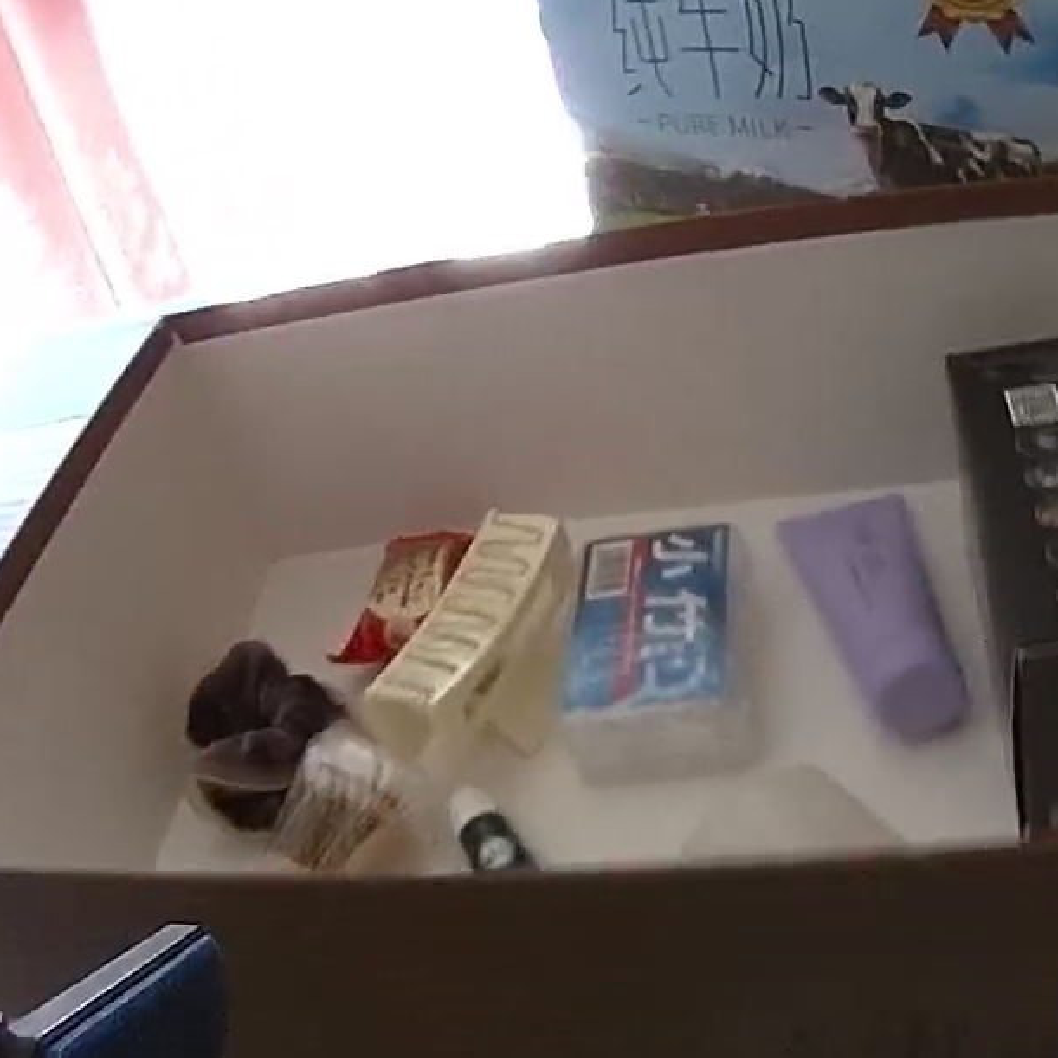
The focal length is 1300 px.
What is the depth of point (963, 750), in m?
0.373
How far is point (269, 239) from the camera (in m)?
1.661
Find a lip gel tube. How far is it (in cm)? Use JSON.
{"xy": [861, 567], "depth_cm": 40.8}
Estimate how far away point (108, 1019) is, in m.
0.100
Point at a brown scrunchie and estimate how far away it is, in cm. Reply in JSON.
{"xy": [255, 716], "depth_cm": 40.2}
